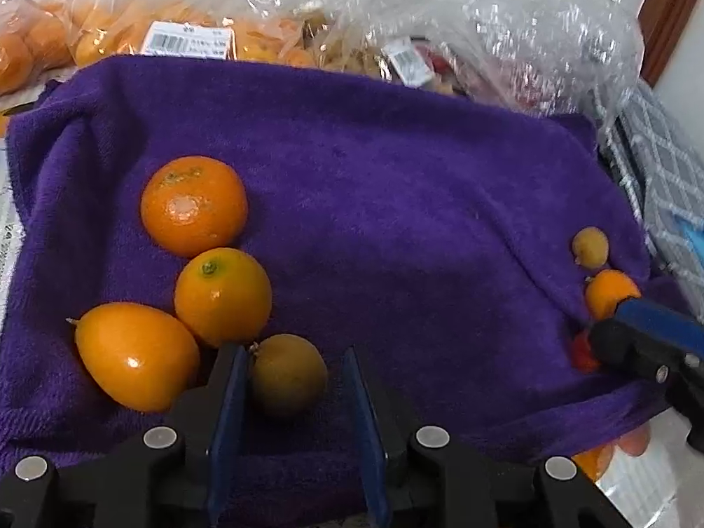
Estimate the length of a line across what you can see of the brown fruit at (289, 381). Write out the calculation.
Actual size ≈ 2.5 cm
Edge pixels: (271, 336), (302, 410)
Size in the image = √((302 - 271)² + (410 - 336)²) = 80 px
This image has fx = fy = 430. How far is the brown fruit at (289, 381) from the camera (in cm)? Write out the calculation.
Depth = focal length × actual size / size in the image = 430 × 2.5 / 80 = 13.4 cm
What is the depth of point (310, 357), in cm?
13.0
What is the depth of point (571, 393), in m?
0.161
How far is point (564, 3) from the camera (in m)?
0.259
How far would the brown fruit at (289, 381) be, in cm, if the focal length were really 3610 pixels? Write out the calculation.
Depth = focal length × actual size / size in the image = 3610 × 2.5 / 80 = 112.8 cm
